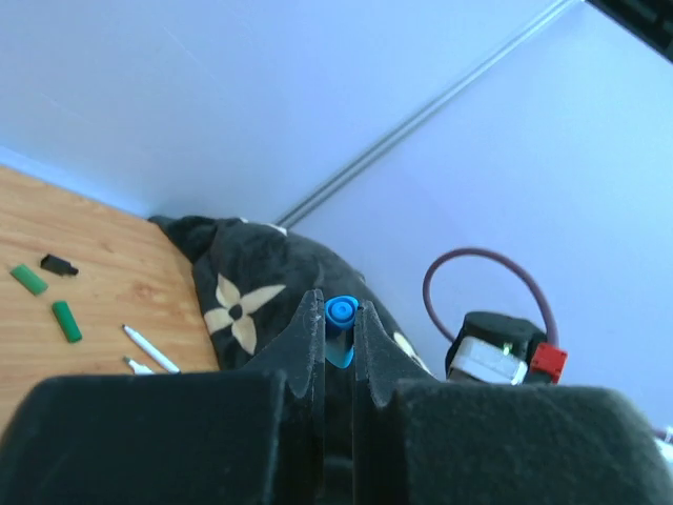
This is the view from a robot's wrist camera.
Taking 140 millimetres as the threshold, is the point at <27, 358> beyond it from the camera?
Yes
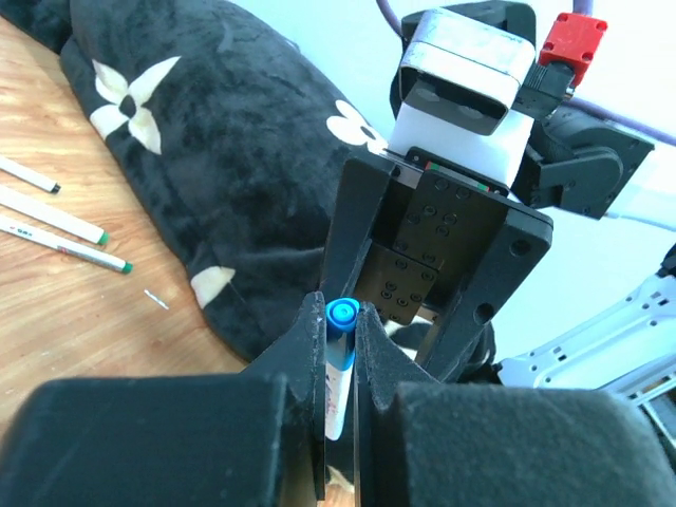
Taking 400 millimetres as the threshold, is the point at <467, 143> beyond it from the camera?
No
